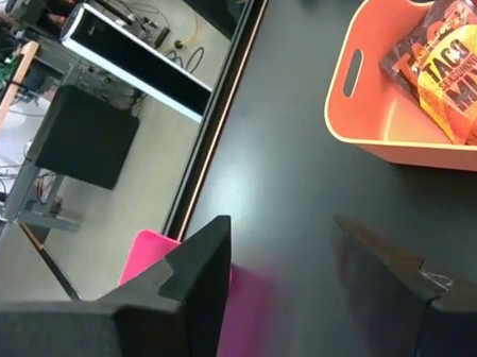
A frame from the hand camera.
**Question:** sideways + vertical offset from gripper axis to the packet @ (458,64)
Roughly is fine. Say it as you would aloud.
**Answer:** right by one hundred fifty-one millimetres, up by forty-one millimetres

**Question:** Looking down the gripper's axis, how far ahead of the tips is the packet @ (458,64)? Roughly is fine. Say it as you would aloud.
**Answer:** one hundred eighty-one millimetres

